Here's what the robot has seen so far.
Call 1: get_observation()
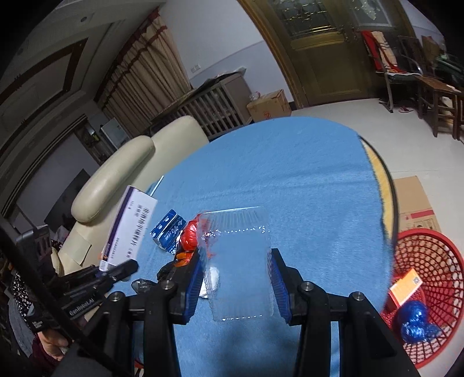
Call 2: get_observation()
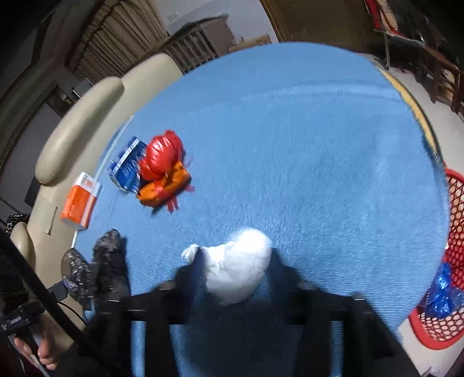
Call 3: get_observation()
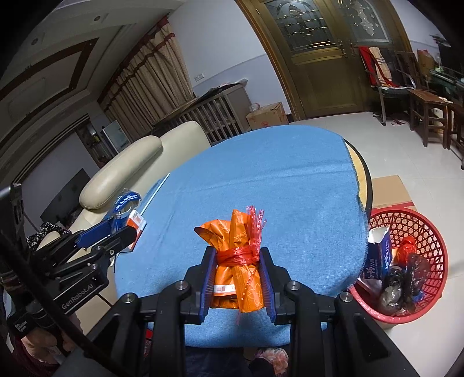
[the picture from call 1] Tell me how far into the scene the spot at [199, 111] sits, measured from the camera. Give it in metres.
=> Approximately 2.02 m.
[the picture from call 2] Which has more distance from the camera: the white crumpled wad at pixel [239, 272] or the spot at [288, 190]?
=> The spot at [288, 190].
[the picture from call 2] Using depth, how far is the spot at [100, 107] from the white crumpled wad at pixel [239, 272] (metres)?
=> Approximately 0.73 m.
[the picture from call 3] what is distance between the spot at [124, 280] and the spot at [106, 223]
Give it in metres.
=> Approximately 0.31 m.
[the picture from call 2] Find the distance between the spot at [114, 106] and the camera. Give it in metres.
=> Approximately 0.51 m.
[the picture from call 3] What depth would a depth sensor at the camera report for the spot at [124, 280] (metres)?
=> Approximately 0.38 m.
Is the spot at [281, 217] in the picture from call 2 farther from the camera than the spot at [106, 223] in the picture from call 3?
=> No.
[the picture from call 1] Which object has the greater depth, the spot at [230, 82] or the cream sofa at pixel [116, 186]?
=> The spot at [230, 82].
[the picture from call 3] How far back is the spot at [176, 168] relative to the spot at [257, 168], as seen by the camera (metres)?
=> Approximately 0.36 m.
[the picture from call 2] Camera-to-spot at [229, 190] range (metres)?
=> Approximately 0.18 m.
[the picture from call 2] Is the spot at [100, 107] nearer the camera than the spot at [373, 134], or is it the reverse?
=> The spot at [373, 134].
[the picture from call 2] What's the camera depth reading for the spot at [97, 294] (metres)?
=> Approximately 0.14 m.
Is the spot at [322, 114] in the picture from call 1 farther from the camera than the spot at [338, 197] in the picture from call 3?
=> Yes.
